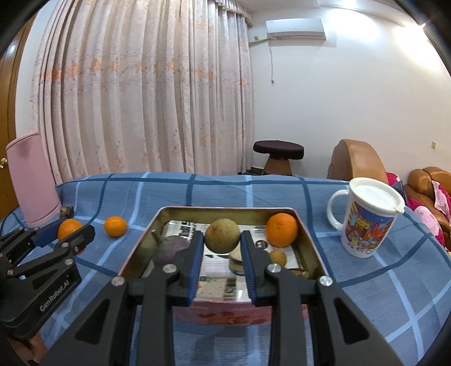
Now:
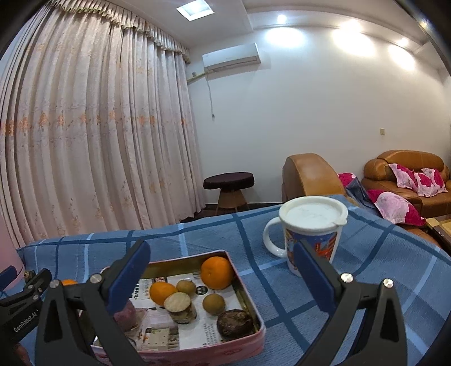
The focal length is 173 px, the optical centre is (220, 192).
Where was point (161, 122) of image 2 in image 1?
[220, 79]
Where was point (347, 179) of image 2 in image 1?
[391, 180]
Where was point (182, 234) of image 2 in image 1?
[250, 186]
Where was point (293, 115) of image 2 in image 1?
[352, 99]
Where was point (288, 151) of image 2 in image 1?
[341, 133]
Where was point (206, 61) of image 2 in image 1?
[270, 27]
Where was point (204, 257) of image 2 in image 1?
[272, 212]
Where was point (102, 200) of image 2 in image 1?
[151, 146]
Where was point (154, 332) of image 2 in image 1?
[209, 281]
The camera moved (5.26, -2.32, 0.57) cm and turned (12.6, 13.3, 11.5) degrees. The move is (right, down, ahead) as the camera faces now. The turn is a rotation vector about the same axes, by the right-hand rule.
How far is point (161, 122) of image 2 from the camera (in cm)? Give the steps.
Match in image 1: (220, 79)
Lens distortion: too large to triangulate
Depth ≈ 181.2 cm
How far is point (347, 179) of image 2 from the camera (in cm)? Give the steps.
Match in image 1: (391, 180)
Lens distortion: too large to triangulate
Depth ≈ 143.1 cm
